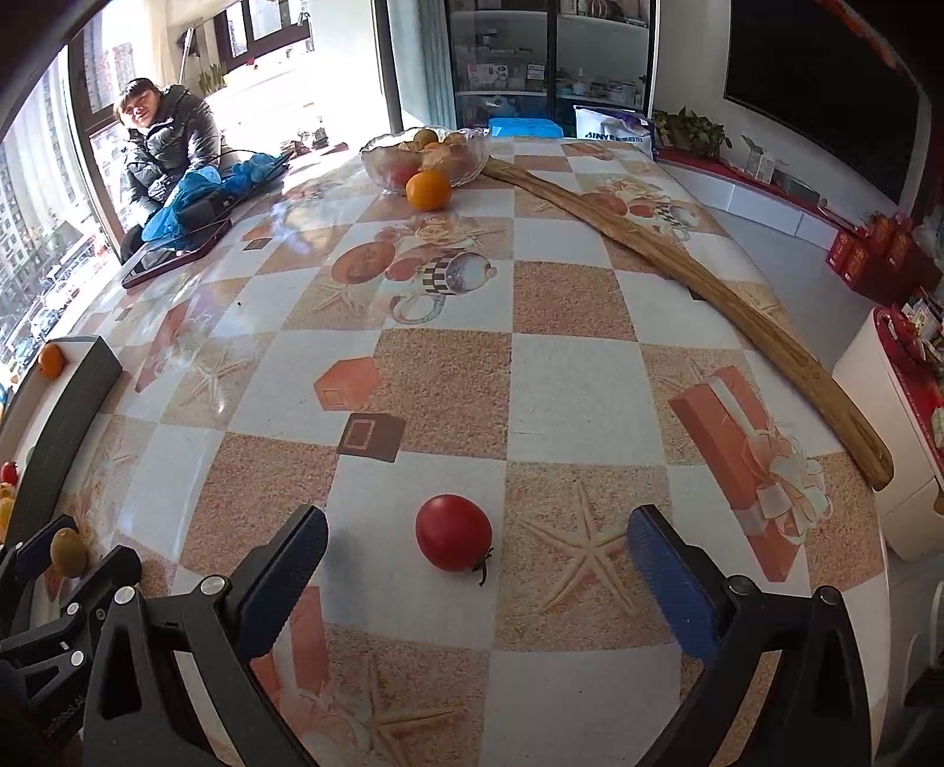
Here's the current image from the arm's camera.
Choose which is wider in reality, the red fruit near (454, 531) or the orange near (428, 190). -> the orange
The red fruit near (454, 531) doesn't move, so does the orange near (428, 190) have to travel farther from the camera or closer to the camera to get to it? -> closer
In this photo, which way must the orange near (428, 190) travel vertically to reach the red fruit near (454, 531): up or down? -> down
